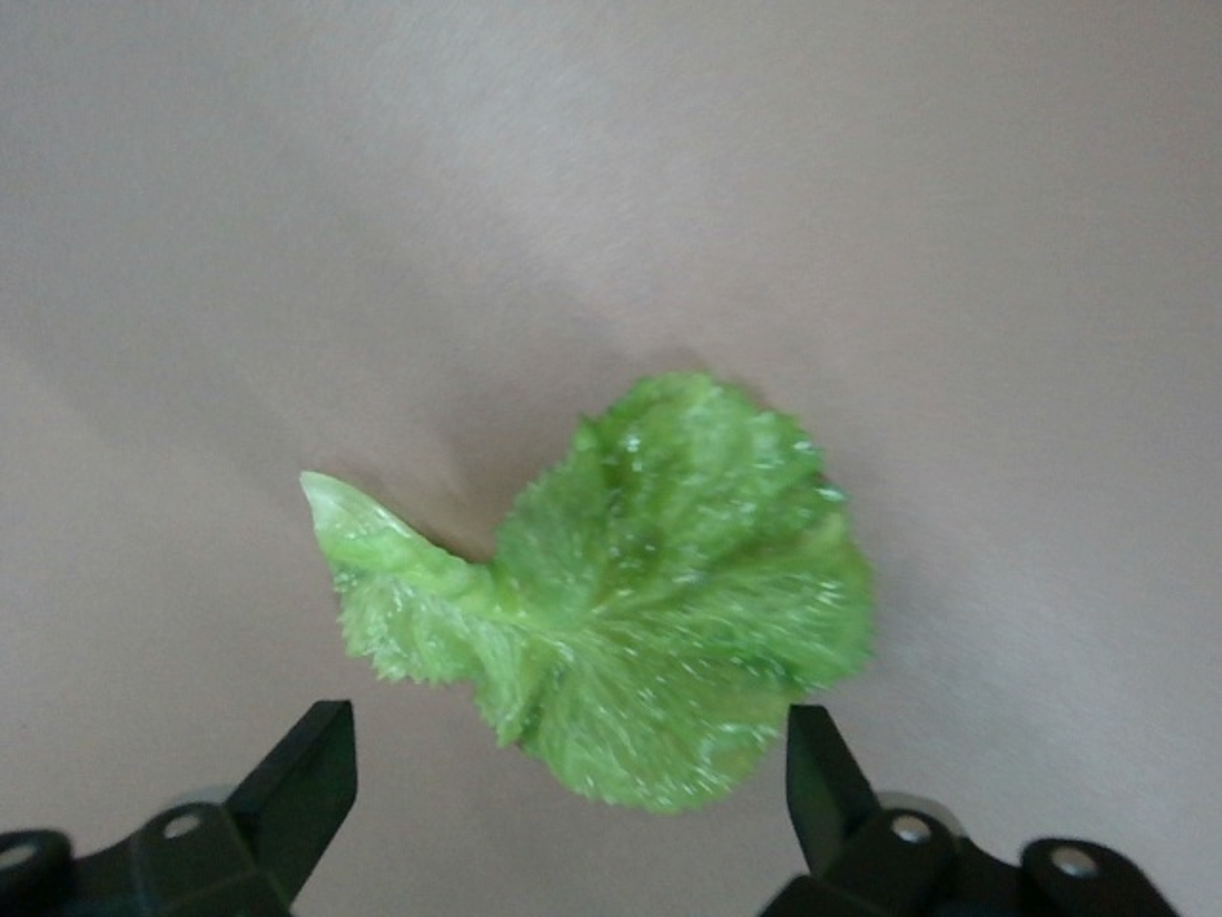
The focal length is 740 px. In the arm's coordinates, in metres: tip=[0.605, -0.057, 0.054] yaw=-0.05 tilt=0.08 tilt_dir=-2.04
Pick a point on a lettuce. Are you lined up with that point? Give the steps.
Lettuce: pixel (631, 593)
Where the gripper would land: (588, 645)
Offset right in the image: about 0.013 m
Offset up in the image: about 0.016 m
Image right, in the arm's axes = (cos(yaw), sin(yaw)) = (cos(-0.05), sin(-0.05)) = (0.999, -0.050)
Image up, in the arm's axes = (-sin(yaw), cos(yaw)) = (0.050, 0.999)
Move = offset right * image right + offset up * image up = 0.013 * (0.999, -0.050) + 0.016 * (0.050, 0.999) = (0.014, 0.015) m
Target = tip + move = (0.605, -0.057) + (0.014, 0.015) = (0.619, -0.042) m
Length of the move = sqrt(0.014^2 + 0.015^2) = 0.021 m
Lined up (within 0.02 m)? 0.021 >= 0.02, so no
